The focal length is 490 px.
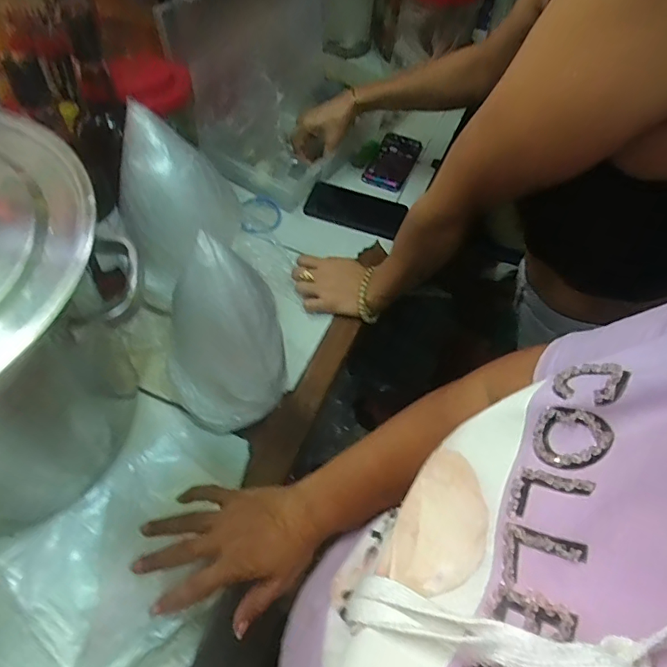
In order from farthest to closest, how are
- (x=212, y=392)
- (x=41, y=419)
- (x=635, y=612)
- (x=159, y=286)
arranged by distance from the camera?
1. (x=159, y=286)
2. (x=212, y=392)
3. (x=41, y=419)
4. (x=635, y=612)

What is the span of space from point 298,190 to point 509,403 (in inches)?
25.90

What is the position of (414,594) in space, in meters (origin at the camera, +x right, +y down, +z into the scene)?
(0.038, 0.121, 0.229)

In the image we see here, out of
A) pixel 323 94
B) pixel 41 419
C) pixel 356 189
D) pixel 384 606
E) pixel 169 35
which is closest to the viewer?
pixel 384 606

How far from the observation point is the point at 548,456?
0.240 metres

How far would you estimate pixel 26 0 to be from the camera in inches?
24.81

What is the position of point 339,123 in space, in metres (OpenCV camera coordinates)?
(0.010, -0.345, 0.810)

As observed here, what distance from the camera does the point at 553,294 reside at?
58.3 cm

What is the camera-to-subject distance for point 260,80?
754 mm

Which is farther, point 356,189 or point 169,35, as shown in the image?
point 356,189

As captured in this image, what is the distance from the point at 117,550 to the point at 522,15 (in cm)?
76.1

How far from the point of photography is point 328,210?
2.738ft

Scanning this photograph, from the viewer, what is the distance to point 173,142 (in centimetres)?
51.5

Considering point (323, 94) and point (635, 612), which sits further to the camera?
point (323, 94)

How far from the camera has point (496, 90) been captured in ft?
1.307

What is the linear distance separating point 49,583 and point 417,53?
107.7cm

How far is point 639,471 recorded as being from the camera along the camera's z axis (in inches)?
8.24

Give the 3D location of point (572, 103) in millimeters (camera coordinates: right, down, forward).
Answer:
(189, -181, 390)

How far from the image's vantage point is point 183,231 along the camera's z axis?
535mm

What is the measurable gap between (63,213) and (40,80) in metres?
0.219

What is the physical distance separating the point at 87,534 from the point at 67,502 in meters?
0.043

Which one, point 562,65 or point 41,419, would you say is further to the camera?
point 41,419

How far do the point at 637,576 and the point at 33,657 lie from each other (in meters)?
0.524
